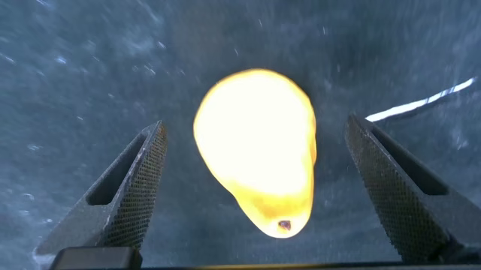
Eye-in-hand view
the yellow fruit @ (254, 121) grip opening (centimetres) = 7
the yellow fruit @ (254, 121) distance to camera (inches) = 4
